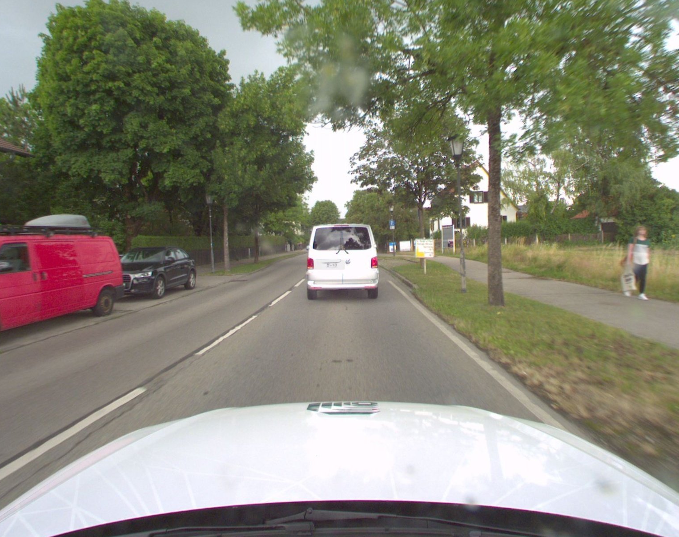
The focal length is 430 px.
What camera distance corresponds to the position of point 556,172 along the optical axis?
36.8 meters

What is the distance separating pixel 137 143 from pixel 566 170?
34214mm

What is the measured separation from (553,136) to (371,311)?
5.65 metres

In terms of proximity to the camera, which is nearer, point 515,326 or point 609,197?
point 515,326

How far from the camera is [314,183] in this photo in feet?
77.4

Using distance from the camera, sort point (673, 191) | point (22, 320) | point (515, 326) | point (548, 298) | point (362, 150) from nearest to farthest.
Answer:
point (515, 326), point (22, 320), point (548, 298), point (362, 150), point (673, 191)

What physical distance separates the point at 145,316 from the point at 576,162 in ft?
130

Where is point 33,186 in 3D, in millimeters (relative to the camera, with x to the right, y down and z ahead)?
(-15982, -4248, 22085)

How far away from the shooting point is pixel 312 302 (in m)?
10.7

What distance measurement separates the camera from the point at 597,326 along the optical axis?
23.2ft

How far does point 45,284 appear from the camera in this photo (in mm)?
8095

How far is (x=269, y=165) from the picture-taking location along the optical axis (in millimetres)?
20921

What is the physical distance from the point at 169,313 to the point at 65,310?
2050 millimetres

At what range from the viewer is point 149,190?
2669 centimetres

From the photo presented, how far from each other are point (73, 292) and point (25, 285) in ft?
4.21

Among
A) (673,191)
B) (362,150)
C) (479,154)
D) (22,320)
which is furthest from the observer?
(673,191)

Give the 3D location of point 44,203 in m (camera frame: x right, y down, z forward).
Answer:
(-15.69, -3.43, 22.60)

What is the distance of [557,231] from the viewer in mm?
40078

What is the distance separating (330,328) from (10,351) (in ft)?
16.9

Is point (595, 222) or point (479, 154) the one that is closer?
point (479, 154)

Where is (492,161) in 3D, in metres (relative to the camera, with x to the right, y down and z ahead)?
(3.05, -2.12, 8.51)

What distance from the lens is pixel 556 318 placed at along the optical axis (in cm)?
764
